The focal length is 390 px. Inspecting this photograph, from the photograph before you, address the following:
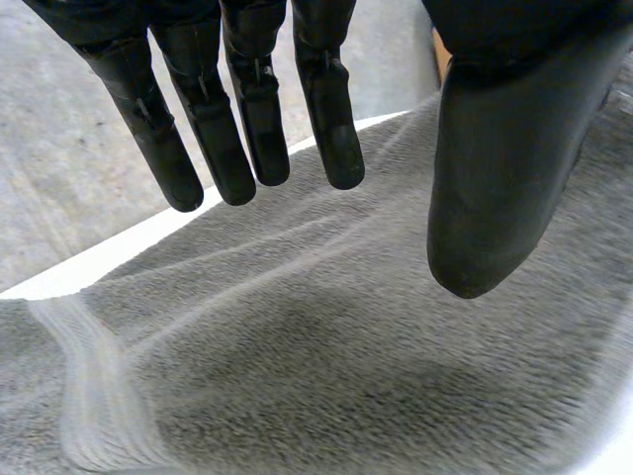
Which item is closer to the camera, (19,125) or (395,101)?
(19,125)

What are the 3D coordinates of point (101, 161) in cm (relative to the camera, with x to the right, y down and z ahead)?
(-34.6, -12.6, 61.7)

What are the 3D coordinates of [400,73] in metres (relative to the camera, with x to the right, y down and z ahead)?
(0.246, -0.498, 1.152)

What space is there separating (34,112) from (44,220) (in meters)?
0.155

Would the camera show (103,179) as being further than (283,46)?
No

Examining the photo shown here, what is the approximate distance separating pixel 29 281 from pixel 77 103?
27.5 cm

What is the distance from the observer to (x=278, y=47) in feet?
2.766

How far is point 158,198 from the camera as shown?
684 millimetres

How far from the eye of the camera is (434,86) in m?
1.283

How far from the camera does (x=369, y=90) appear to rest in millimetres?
1065

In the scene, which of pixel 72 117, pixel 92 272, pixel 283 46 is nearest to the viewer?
pixel 92 272

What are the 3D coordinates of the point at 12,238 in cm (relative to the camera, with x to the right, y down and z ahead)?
(-43.1, -0.3, 54.4)

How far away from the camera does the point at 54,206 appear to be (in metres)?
0.577

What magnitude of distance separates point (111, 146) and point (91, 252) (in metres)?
0.176

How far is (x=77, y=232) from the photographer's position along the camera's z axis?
0.600 meters

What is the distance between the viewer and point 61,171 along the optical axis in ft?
1.904

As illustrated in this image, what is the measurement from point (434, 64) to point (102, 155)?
1.078 meters

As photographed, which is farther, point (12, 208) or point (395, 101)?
point (395, 101)

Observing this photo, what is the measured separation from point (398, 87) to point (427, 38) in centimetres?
24.2

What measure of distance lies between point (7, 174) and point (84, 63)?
203mm

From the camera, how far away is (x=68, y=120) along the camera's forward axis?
1.911 feet

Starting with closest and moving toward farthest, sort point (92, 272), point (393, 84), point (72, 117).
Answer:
1. point (92, 272)
2. point (72, 117)
3. point (393, 84)

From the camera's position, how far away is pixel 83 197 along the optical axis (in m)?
0.602
